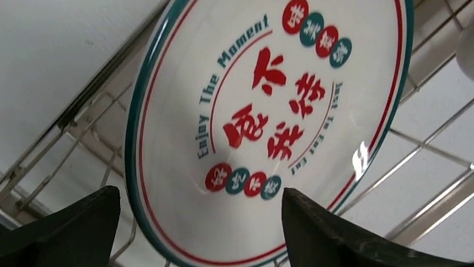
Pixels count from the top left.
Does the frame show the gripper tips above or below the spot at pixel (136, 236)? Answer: above
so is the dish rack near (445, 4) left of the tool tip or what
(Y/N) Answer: N
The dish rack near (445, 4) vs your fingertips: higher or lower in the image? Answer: higher
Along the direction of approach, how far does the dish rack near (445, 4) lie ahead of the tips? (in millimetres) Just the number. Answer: 188
